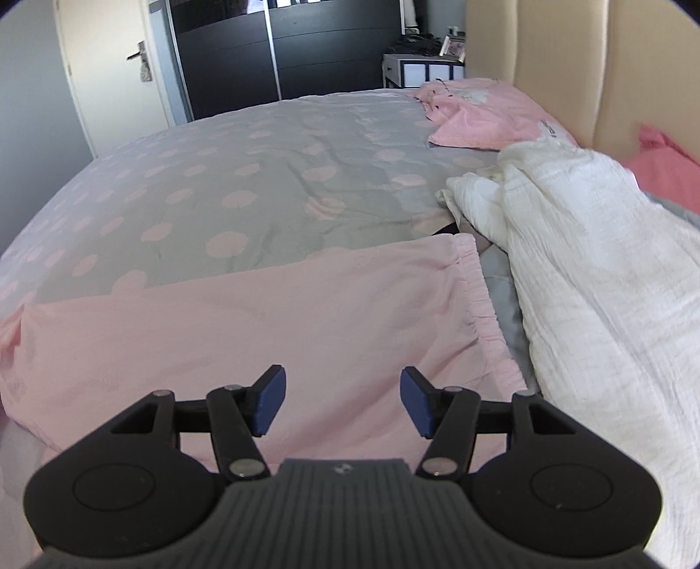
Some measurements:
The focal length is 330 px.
What's the camera's distance to the gathered elastic waistband @ <477, 285> (millimetres)?
Maybe 319 millimetres.
Can you see whether the headboard @ <569, 61> or point <375, 56> is farther from the camera?
That's point <375, 56>.
Of point <206, 87> and point <442, 249>, is the latter farther from the camera?
No
